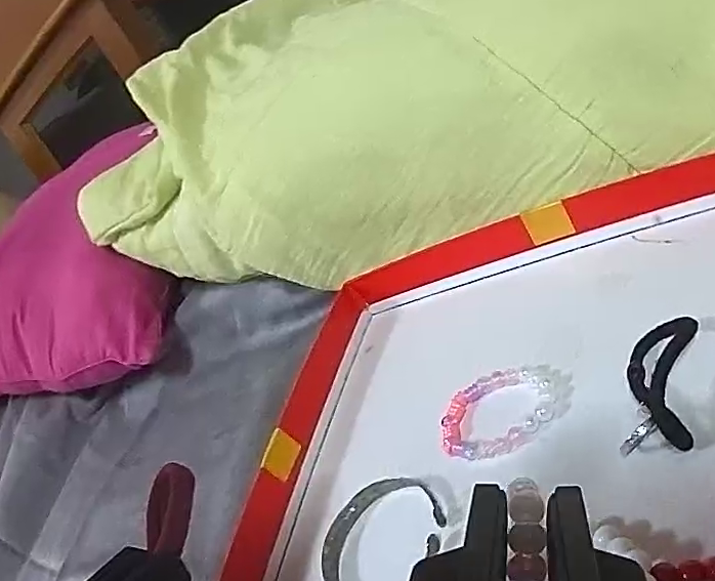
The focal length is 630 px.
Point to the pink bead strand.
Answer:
[526,564]

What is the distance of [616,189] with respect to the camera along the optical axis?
0.30 meters

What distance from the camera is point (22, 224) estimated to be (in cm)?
68.8

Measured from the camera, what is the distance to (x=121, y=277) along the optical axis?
1.878 ft

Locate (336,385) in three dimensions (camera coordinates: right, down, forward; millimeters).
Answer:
(-13, 56, 369)

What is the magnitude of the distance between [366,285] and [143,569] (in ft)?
0.82

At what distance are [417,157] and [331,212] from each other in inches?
2.76

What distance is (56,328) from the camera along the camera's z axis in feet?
1.93

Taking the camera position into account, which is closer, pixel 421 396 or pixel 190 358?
pixel 421 396

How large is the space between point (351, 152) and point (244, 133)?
93 mm

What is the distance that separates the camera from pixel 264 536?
299 millimetres

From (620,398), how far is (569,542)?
0.507ft

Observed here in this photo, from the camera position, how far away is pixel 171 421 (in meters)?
0.53

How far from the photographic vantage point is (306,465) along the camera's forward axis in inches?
13.13

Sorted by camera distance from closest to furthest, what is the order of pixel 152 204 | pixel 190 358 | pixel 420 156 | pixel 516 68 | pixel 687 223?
pixel 687 223, pixel 516 68, pixel 420 156, pixel 152 204, pixel 190 358

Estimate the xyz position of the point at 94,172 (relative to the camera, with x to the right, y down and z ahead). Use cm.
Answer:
(-31.3, -13.8, 68.5)

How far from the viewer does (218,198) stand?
0.43 meters

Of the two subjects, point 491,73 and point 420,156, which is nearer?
point 491,73
